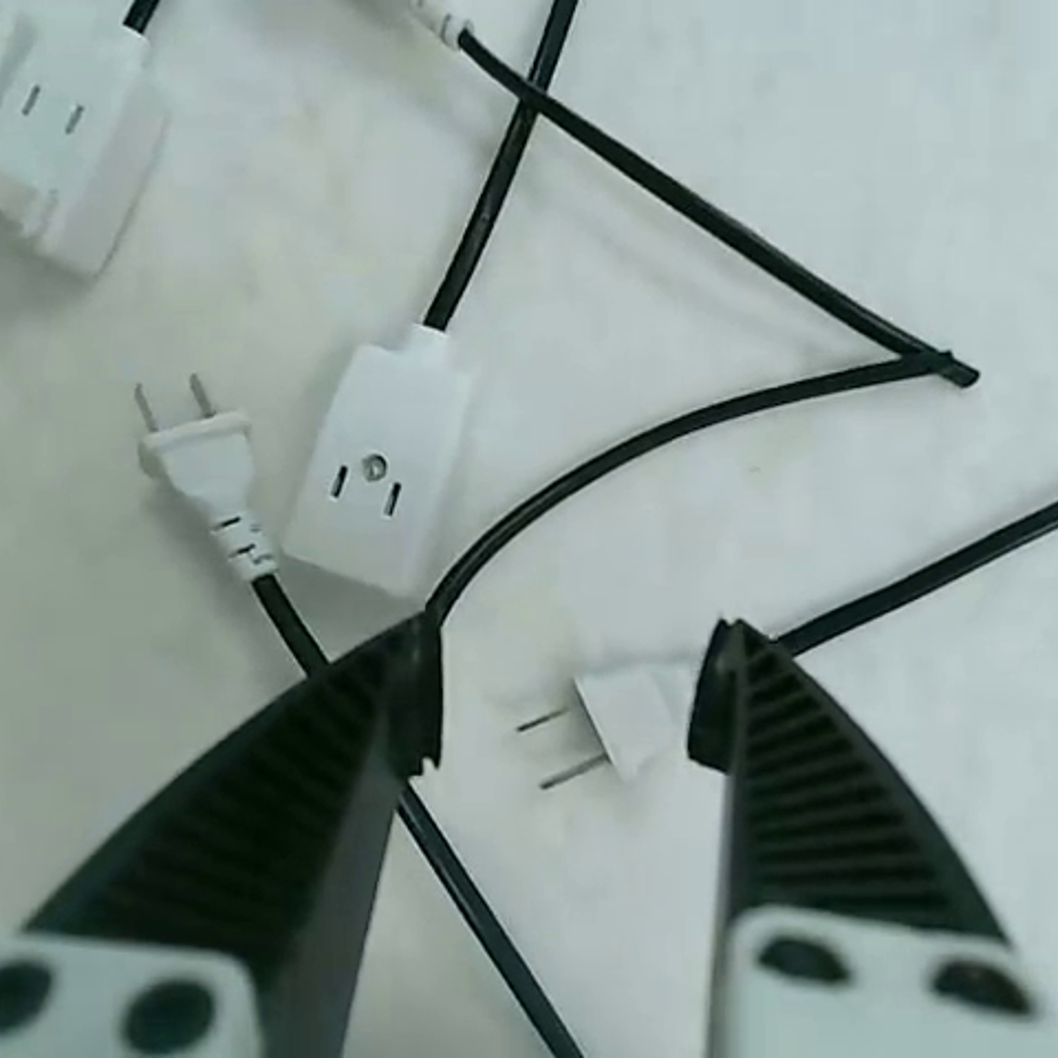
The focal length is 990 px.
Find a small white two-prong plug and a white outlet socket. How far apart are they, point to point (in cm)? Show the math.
Small white two-prong plug: pixel (618, 721), depth: about 20.7 cm
White outlet socket: pixel (373, 466), depth: about 20.1 cm
Gap across the image: about 7.3 cm
Depth gap = 20.7 - 20.1 = 0.6 cm
Straight-line distance = sqrt(gap across the image^2 + depth gap^2) = sqrt(7.3^2 + 0.6^2) = 7.3 cm
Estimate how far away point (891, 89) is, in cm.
20.5
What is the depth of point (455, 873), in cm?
20.5
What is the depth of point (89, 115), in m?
0.215
